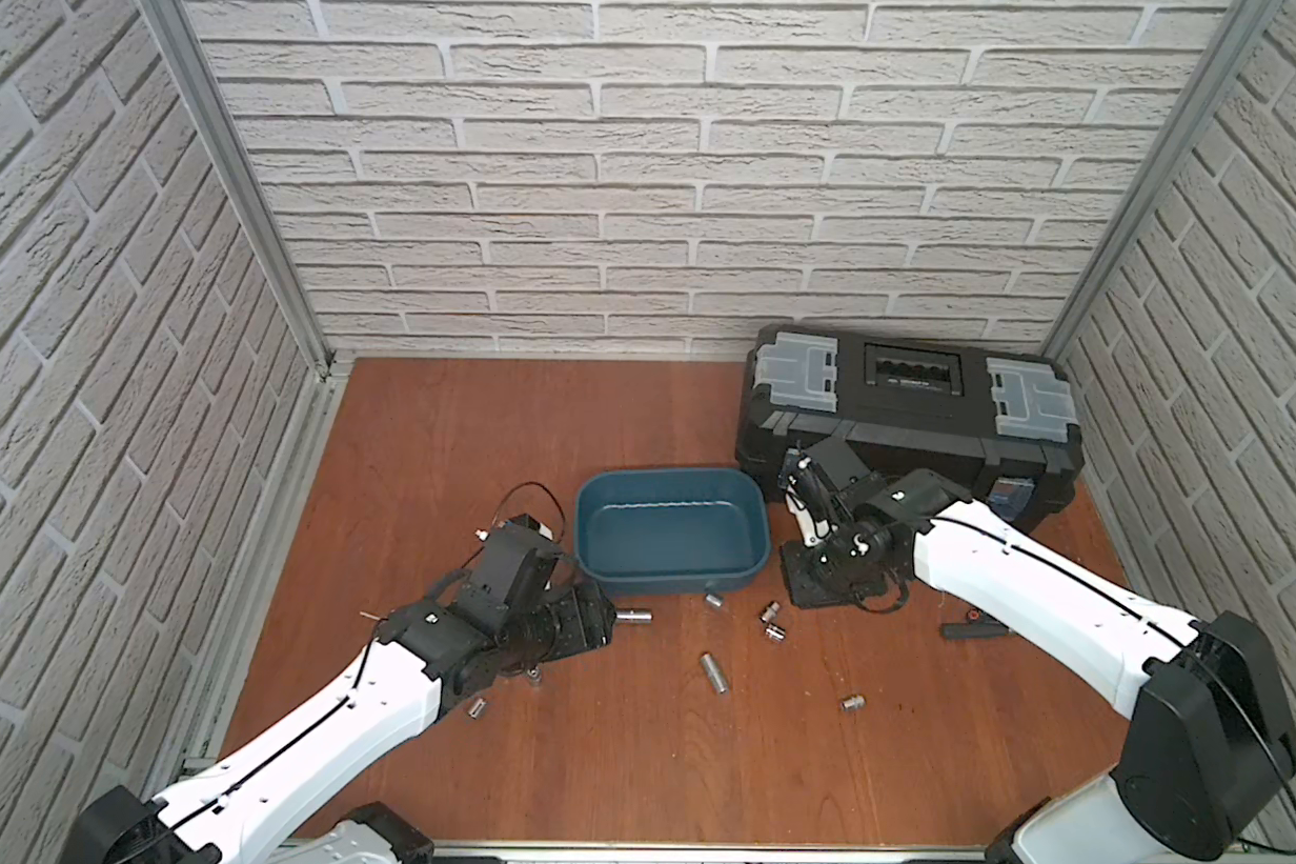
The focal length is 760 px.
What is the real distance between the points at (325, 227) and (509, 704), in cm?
70.3
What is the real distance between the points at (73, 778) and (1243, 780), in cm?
96.5
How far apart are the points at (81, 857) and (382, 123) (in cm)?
83.0
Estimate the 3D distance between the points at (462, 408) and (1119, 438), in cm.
96.1
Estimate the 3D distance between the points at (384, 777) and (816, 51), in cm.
95.9
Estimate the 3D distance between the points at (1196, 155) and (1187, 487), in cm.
41.3
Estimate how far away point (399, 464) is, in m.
1.099
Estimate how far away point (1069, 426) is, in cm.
91.8
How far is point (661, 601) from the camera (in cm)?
96.2
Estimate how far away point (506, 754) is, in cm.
84.7
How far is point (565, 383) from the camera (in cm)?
120.7
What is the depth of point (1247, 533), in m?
0.853
